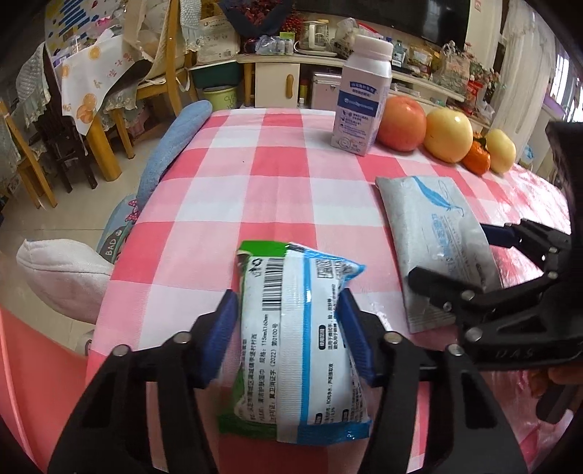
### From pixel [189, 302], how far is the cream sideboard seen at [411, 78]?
about 1.500 meters

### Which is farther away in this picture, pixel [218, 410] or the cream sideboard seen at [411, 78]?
the cream sideboard seen at [411, 78]

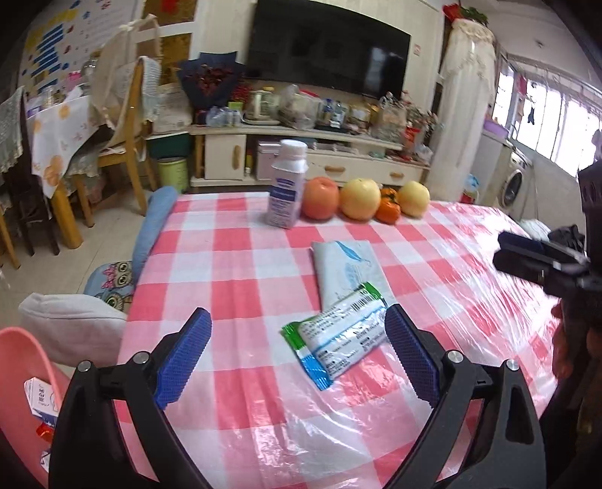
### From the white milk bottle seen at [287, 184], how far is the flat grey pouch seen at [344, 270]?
about 0.147 meters

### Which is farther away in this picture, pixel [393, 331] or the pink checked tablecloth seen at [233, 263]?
the pink checked tablecloth seen at [233, 263]

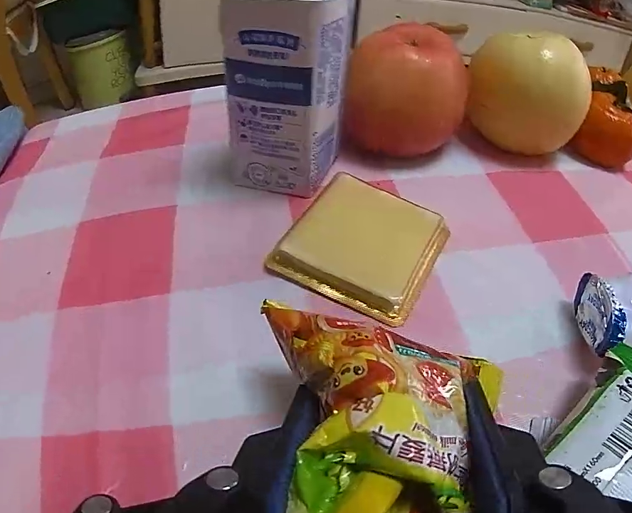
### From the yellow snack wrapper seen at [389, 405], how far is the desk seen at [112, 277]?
about 0.143 meters

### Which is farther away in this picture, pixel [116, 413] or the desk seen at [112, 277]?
the desk seen at [112, 277]

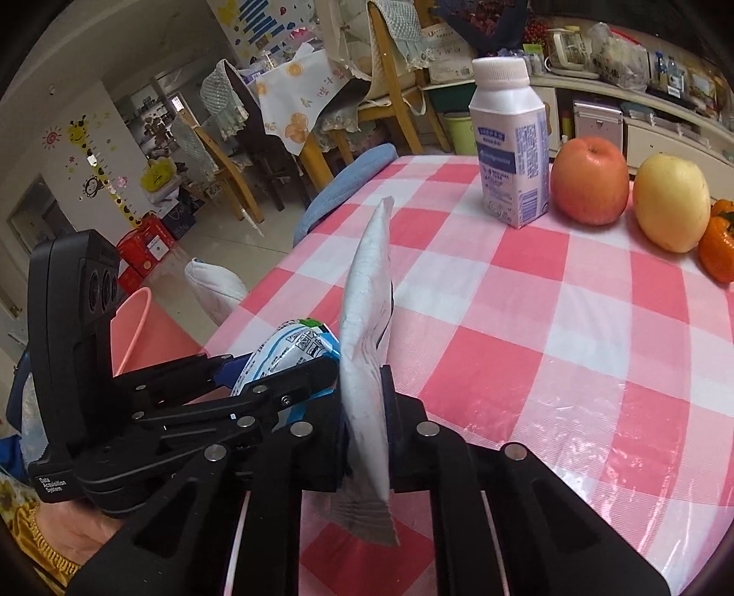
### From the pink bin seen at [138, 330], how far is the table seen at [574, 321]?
about 0.371 meters

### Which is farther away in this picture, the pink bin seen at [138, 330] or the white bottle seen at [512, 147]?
the pink bin

